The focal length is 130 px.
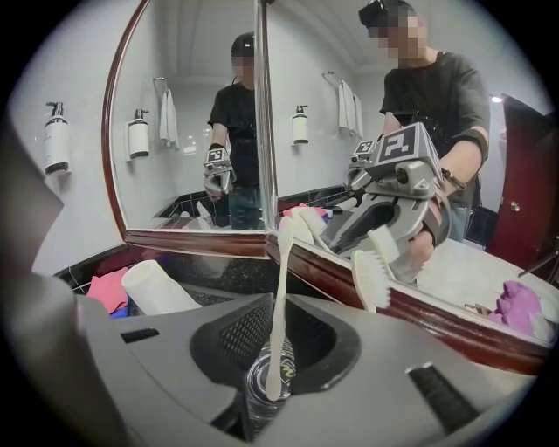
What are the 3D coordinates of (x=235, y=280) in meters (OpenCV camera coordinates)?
(-0.078, 0.092, 0.206)

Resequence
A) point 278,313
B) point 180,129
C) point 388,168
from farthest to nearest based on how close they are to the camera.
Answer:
point 180,129
point 388,168
point 278,313

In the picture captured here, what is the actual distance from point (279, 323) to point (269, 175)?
0.480 ft

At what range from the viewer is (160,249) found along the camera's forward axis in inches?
7.75

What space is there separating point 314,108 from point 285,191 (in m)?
0.50

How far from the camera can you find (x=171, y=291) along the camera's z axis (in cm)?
15.3

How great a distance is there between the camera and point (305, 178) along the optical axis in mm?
646

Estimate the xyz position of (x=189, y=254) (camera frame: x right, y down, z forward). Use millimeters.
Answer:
(-155, 47, 193)

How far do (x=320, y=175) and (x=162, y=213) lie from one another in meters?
0.94

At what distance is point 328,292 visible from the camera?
0.352ft

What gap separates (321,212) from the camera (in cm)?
54.2

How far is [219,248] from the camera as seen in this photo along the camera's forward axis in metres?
0.18

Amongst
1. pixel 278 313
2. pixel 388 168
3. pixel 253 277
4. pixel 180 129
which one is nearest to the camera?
pixel 278 313

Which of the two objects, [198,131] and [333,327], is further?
[198,131]

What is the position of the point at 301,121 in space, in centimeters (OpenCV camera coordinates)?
(8.0, -42.1, 44.2)

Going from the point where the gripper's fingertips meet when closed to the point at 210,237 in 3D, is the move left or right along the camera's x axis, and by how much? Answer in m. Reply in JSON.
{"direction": "left", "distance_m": 0.096}

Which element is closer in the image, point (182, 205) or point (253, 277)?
point (253, 277)

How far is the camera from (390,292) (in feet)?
0.23

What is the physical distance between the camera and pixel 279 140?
0.47 metres

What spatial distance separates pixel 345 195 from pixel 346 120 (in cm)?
60.9

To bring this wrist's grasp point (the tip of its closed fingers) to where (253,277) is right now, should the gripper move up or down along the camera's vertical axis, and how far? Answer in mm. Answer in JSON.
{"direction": "down", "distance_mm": 26}

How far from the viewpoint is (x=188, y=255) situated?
0.19m

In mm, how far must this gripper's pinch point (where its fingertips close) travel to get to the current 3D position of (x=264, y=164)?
124

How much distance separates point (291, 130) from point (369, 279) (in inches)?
24.05

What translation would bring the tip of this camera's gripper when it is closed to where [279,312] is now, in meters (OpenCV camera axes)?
(0.005, 0.019, -0.009)

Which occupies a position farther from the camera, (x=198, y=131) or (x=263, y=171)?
(x=198, y=131)

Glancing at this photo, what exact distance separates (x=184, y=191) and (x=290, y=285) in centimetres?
146.6
